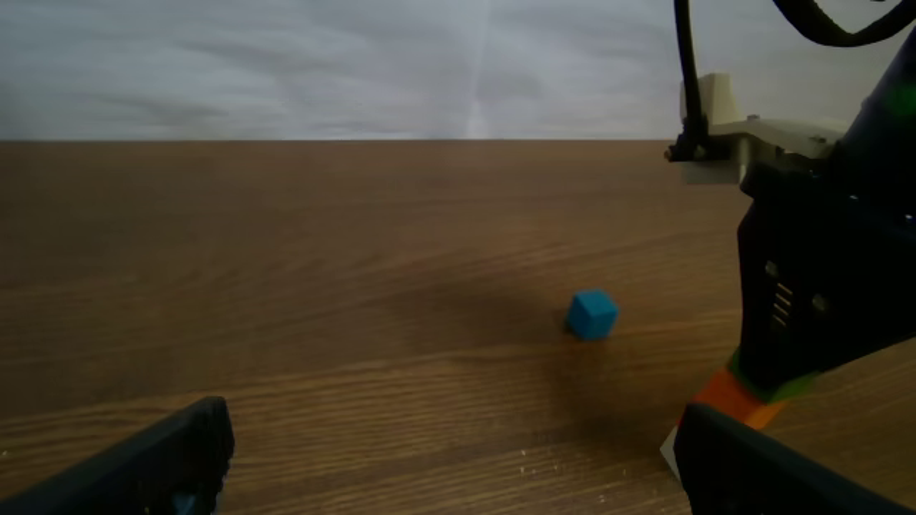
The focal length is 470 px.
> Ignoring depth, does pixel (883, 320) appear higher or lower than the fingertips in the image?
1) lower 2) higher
2
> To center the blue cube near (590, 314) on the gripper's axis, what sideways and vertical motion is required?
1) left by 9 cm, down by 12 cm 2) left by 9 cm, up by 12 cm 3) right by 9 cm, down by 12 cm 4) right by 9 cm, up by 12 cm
3
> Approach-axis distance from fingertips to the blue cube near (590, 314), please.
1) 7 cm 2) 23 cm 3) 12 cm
2
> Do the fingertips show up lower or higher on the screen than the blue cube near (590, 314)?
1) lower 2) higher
1
